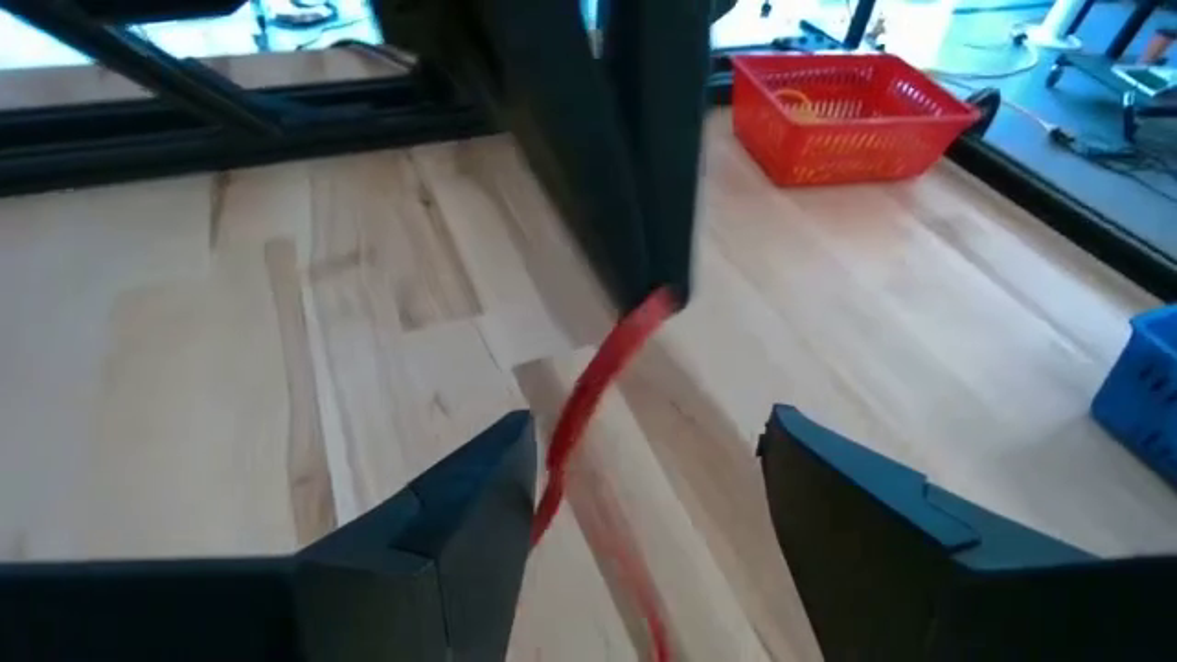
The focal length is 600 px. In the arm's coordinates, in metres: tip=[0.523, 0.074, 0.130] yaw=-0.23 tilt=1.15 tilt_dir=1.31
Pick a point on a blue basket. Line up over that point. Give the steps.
Blue basket: pixel (1133, 407)
Where the gripper would land: (657, 432)
Gap right in the image ~ 0.252 m
Gap up in the image ~ 0.110 m
Image right, in the arm's axes = (cos(yaw), sin(yaw)) = (cos(-0.23), sin(-0.23)) = (0.974, -0.228)
Image up, in the arm's axes = (-sin(yaw), cos(yaw)) = (0.228, 0.974)
Move = gap right * image right + gap up * image up = 0.252 * (0.974, -0.228) + 0.110 * (0.228, 0.974) = (0.271, 0.050) m
New position = tip + move = (0.523, 0.074) + (0.271, 0.050) = (0.794, 0.124) m
Distance to move = sqrt(0.271**2 + 0.050**2) = 0.276 m
Already lined up (within 0.02 m)? 0.276 >= 0.02, so no
